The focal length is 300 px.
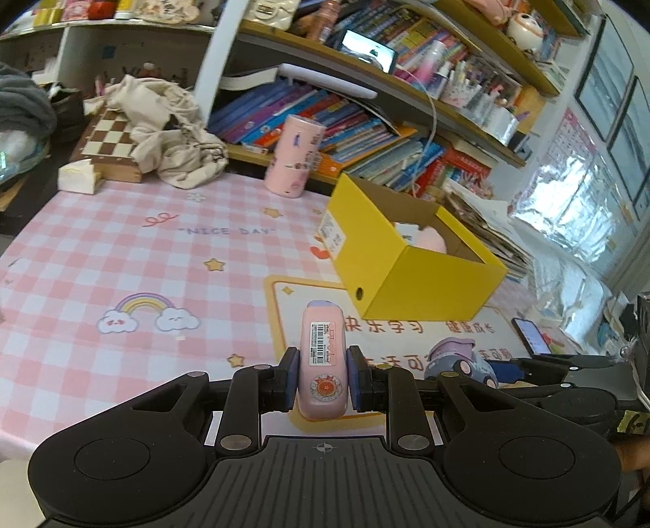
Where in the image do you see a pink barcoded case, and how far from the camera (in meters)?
[322, 365], 0.130 meters

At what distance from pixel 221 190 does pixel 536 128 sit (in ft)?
3.270

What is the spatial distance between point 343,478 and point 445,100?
877mm

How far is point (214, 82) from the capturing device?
485mm

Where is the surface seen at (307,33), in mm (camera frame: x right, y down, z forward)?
(-41, -539, 498)

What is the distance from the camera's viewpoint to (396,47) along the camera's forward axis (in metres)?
0.583

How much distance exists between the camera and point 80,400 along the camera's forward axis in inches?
6.73

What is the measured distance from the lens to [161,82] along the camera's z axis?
0.443 meters

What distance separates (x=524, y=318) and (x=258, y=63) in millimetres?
977

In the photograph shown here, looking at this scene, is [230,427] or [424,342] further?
[424,342]

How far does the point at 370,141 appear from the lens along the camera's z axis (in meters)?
0.744

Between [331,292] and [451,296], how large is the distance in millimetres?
181

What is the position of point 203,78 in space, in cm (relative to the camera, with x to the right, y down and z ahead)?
(-24.5, -40.4, 47.2)

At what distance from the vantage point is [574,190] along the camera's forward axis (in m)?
1.335

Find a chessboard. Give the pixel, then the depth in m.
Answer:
(107, 142), 0.398 m

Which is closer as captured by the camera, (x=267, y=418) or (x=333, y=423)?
(x=267, y=418)

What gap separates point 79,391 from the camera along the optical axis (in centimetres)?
17.6

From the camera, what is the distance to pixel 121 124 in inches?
16.58

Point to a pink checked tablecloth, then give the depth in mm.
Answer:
[101, 243], 309 mm
